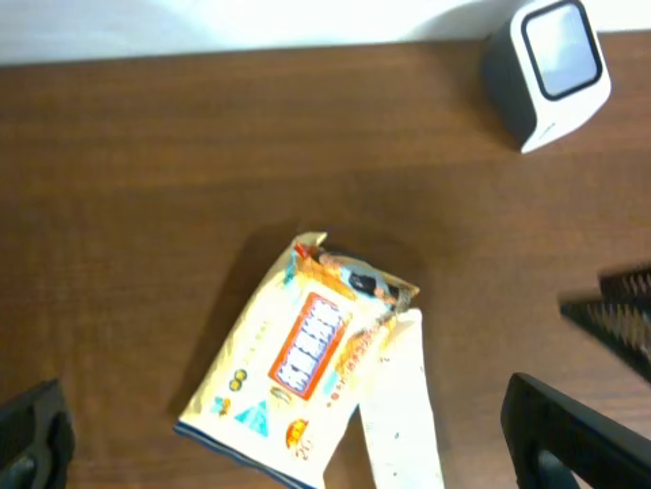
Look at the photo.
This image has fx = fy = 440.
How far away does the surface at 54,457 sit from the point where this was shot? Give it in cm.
8.6 cm.
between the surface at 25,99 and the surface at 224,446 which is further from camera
The surface at 25,99.
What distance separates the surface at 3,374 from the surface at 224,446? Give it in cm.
21.4 cm.
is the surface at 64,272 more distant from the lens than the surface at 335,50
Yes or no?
No.
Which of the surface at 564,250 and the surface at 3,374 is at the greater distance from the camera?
The surface at 564,250.
